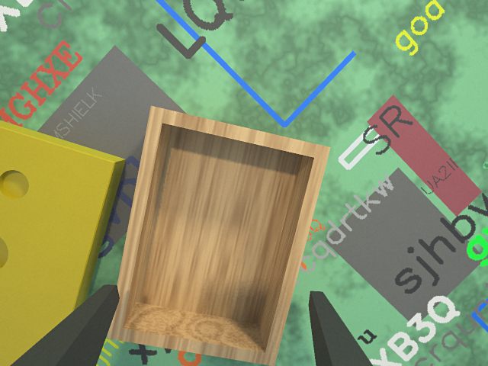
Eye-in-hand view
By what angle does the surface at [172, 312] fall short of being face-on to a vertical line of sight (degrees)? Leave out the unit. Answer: 89
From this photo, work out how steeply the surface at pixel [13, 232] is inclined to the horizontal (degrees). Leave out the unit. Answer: 0
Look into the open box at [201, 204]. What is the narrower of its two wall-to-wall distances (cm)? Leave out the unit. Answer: 7
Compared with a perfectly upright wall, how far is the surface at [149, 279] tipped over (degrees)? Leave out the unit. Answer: 90
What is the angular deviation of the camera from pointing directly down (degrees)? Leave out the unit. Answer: 9
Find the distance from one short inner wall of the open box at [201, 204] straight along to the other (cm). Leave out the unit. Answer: 10
